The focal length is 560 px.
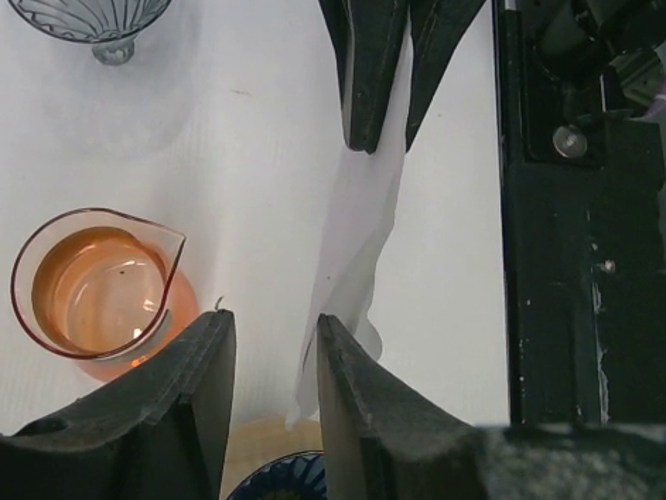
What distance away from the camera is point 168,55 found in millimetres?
423

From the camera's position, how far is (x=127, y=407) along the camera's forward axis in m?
0.080

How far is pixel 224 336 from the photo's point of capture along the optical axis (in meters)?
0.122

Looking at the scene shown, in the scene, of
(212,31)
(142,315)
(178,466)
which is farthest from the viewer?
(212,31)

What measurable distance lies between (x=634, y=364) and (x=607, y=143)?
18.1 centimetres

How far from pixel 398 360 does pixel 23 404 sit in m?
0.254

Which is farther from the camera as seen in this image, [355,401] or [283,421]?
[283,421]

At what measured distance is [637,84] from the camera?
49.9 cm

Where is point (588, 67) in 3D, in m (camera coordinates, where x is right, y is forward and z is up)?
(0.203, 0.456, 0.145)

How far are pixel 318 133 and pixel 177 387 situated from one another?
0.360 meters

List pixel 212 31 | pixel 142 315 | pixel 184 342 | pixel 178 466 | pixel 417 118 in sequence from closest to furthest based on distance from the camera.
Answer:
pixel 178 466 < pixel 184 342 < pixel 417 118 < pixel 142 315 < pixel 212 31

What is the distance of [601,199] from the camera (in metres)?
0.463

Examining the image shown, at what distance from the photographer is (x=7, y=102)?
1.278 feet

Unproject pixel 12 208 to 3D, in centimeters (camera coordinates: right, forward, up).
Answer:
(-22.5, 37.1, 2.9)

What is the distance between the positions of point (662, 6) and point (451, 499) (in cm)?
42.6

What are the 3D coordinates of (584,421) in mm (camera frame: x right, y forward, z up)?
(182, 412, -125)

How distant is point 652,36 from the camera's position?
397mm

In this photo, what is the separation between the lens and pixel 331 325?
12.8cm

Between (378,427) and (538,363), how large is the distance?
377 millimetres

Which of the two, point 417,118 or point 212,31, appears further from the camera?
point 212,31

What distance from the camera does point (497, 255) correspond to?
0.435 metres

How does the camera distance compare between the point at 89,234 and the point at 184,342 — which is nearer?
the point at 184,342

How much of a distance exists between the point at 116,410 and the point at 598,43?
45.2 centimetres
